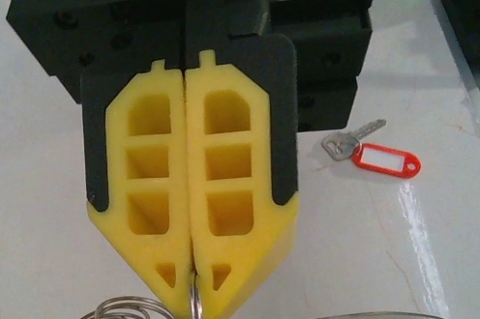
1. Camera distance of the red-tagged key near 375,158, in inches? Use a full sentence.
From the lens, the red-tagged key near 375,158 is about 11.3 in away.
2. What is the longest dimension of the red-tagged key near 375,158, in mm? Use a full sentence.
In real life, the red-tagged key near 375,158 is about 47 mm long.
